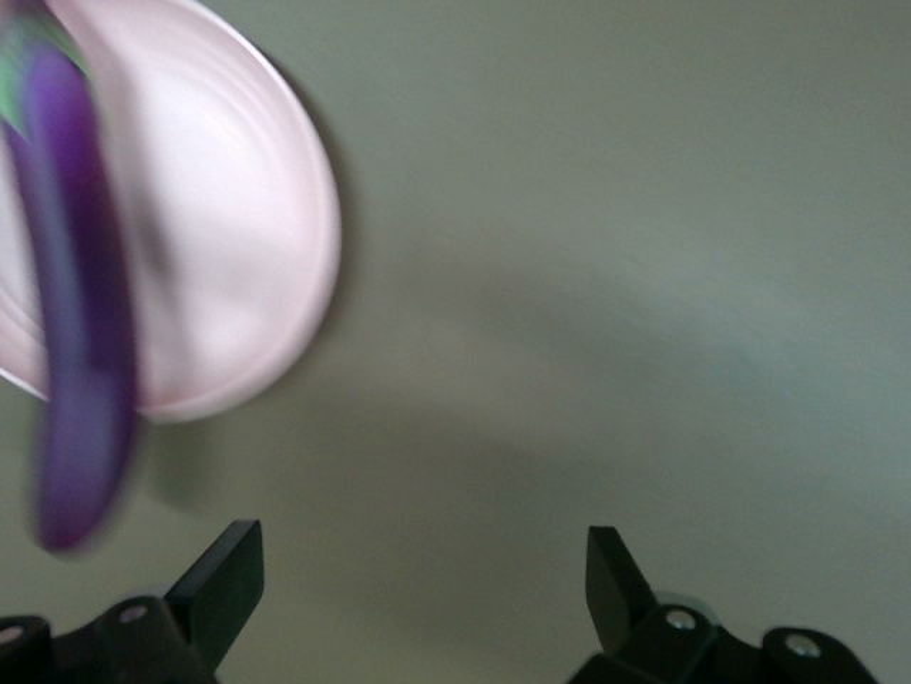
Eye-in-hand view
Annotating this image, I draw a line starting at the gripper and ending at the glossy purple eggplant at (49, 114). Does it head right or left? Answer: left
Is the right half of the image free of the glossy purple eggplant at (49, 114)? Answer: yes
